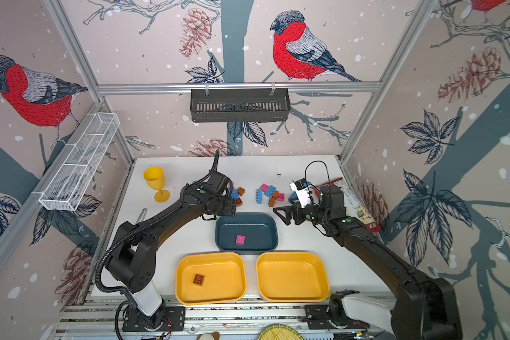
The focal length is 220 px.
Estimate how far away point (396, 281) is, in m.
0.448
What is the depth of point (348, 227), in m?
0.597
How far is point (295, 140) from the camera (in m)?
1.226
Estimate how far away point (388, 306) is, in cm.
50.9
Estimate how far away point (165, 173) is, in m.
1.150
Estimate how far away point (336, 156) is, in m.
1.288
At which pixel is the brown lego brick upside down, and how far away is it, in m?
(198, 279), 0.812 m
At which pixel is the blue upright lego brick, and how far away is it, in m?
(259, 195), 1.062 m
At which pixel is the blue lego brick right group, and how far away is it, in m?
(271, 189), 1.106 m
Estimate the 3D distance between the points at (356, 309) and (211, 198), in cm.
49.1
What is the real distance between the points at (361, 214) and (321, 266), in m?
0.340
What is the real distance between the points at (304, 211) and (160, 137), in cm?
82.1
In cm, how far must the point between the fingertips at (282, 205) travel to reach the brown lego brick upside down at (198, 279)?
41.2
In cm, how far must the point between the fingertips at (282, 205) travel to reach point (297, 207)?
10.8
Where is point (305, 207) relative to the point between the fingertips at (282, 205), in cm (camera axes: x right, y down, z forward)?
5.3, -0.4, -9.5
